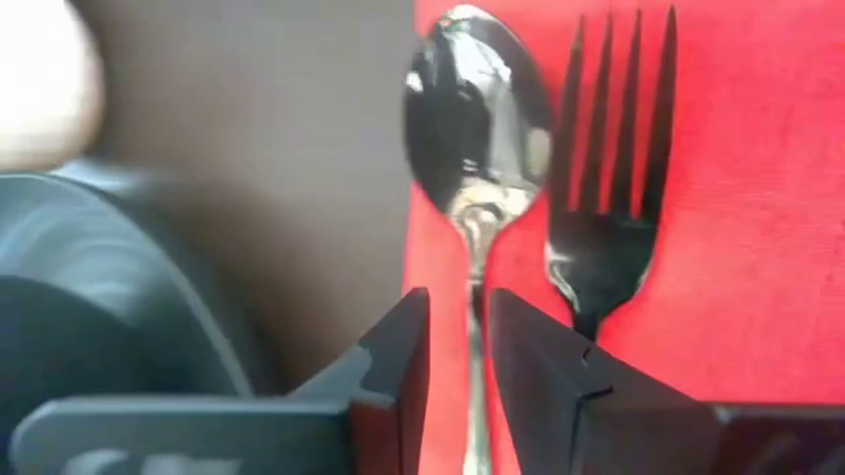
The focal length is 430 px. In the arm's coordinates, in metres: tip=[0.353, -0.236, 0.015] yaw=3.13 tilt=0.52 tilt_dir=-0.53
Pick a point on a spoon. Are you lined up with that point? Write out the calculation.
Spoon: pixel (477, 100)
Where the gripper would land: (480, 299)
Offset right in the image ≈ 0.000 m
Offset up in the image ≈ 0.052 m
Image right, in the arm's axes = (cos(yaw), sin(yaw)) = (cos(3.13), sin(3.13)) = (-1.000, 0.012)
Image up, in the arm's axes = (-sin(yaw), cos(yaw)) = (-0.012, -1.000)
Move = offset right · image right + offset up · image up = 0.000 · (-1.000, 0.012) + 0.052 · (-0.012, -1.000) = (-0.001, -0.052) m
New position = tip + move = (0.353, -0.236) + (-0.001, -0.052) = (0.352, -0.288) m
Distance to move = √((-0.001)² + (-0.052)²) = 0.052 m
Lined up (within 0.02 m)? 0.052 ≥ 0.02, so no
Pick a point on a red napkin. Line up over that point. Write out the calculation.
Red napkin: pixel (729, 329)
Where the gripper would land: (480, 299)
Offset right in the image ≈ 0.059 m
Offset up in the image ≈ -0.002 m
Image right, in the arm's axes = (cos(yaw), sin(yaw)) = (cos(3.13), sin(3.13)) = (-1.000, 0.012)
Image up, in the arm's axes = (-sin(yaw), cos(yaw)) = (-0.012, -1.000)
Move = offset right · image right + offset up · image up = 0.059 · (-1.000, 0.012) + (-0.002) · (-0.012, -1.000) = (-0.059, 0.003) m
New position = tip + move = (0.353, -0.236) + (-0.059, 0.003) = (0.294, -0.233) m
Distance to move = √((-0.059)² + 0.003²) = 0.059 m
Lined up to begin with (within 0.02 m)? 0.059 ≥ 0.02, so no
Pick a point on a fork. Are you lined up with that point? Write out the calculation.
Fork: pixel (600, 243)
Where the gripper would land: (480, 299)
Offset right in the image ≈ 0.030 m
Offset up in the image ≈ 0.017 m
Image right, in the arm's axes = (cos(yaw), sin(yaw)) = (cos(3.13), sin(3.13)) = (-1.000, 0.012)
Image up, in the arm's axes = (-sin(yaw), cos(yaw)) = (-0.012, -1.000)
Move = offset right · image right + offset up · image up = 0.030 · (-1.000, 0.012) + 0.017 · (-0.012, -1.000) = (-0.030, -0.017) m
New position = tip + move = (0.353, -0.236) + (-0.030, -0.017) = (0.323, -0.253) m
Distance to move = √((-0.030)² + (-0.017)²) = 0.034 m
Lined up (within 0.02 m)? 0.034 ≥ 0.02, so no
